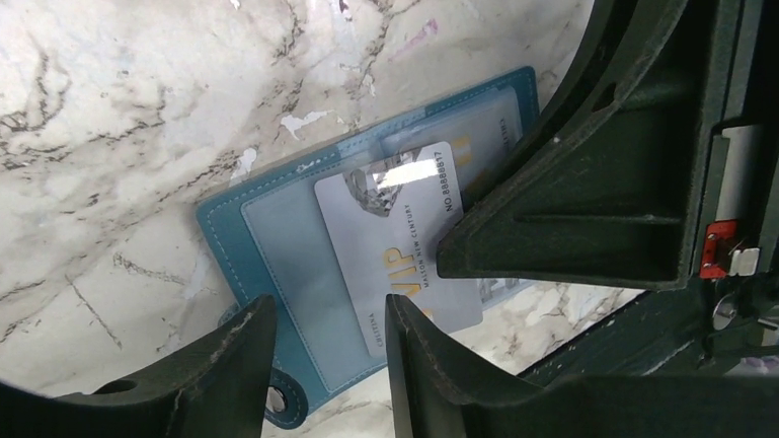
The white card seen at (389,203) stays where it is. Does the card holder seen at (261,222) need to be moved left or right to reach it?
right

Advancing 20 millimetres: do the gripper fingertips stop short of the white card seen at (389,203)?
Yes.

